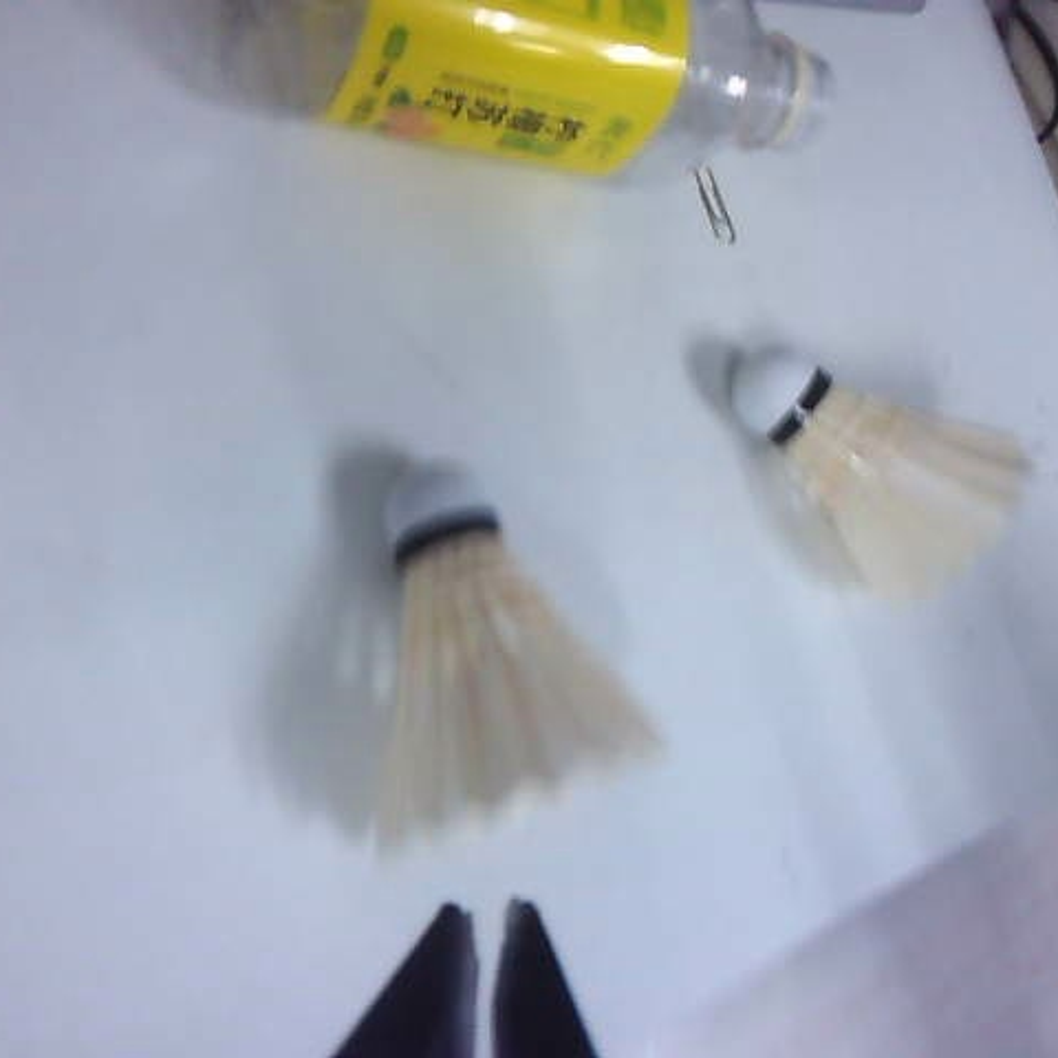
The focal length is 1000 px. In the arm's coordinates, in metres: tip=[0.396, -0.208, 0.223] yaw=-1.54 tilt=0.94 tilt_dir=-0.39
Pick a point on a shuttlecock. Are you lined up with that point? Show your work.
Shuttlecock: at (918, 490)
Where the gripper would land if lowered straight down: (211, 890)
Offset right in the image ≈ 0.173 m
Offset up in the image ≈ 0.112 m
Image right, in the arm's axes = (cos(yaw), sin(yaw)) = (cos(-1.54), sin(-1.54)) = (0.031, -1.000)
Image up, in the arm's axes = (-sin(yaw), cos(yaw)) = (1.000, 0.031)
Move = offset right * image right + offset up * image up = 0.173 * (0.031, -1.000) + 0.112 * (1.000, 0.031) = (0.117, -0.170) m
Target = tip + move = (0.396, -0.208) + (0.117, -0.170) = (0.513, -0.378) m
Distance to move = sqrt(0.117^2 + (-0.170)^2) = 0.206 m
Lined up (within 0.02 m)? 0.206 >= 0.02, so no
